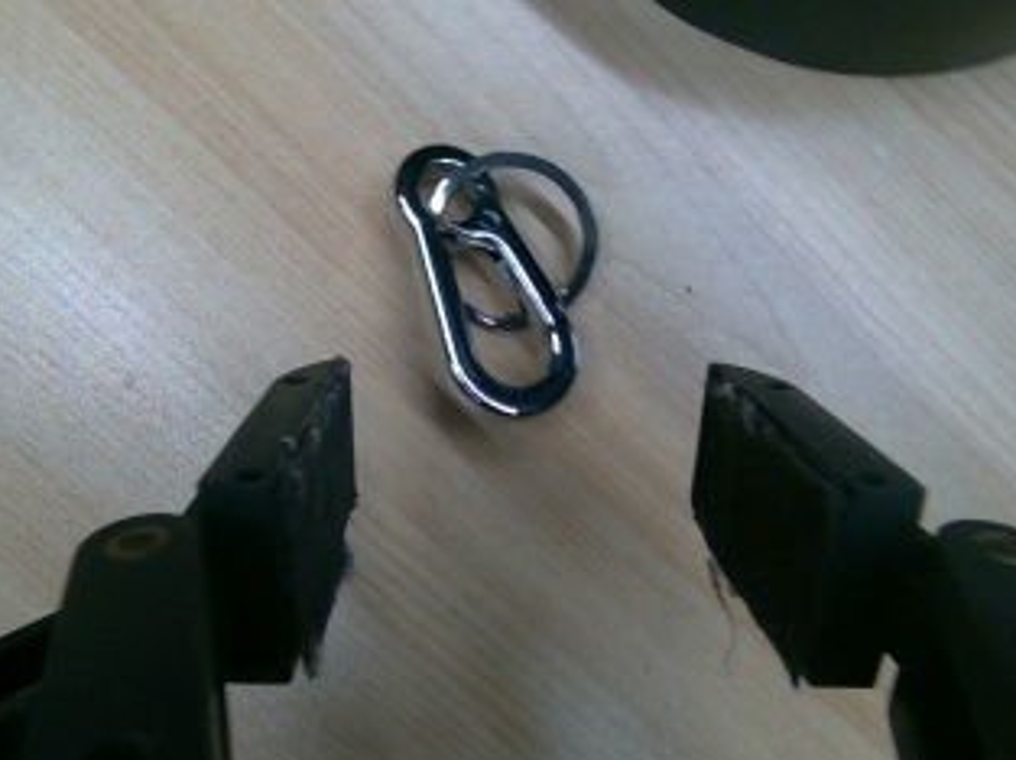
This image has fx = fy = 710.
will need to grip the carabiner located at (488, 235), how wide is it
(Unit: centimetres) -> 3.1 centimetres
